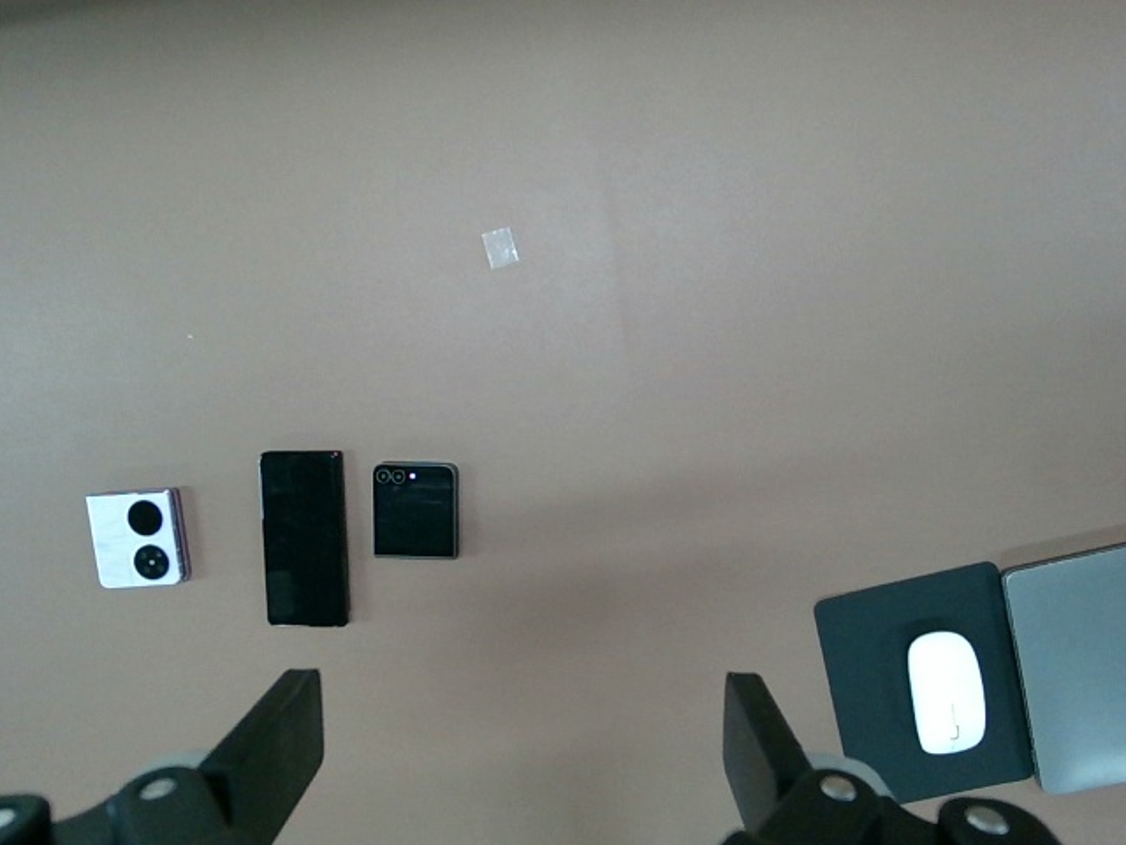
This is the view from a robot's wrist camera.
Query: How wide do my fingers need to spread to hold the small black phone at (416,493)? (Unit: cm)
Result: I'd say 7.5 centimeters.
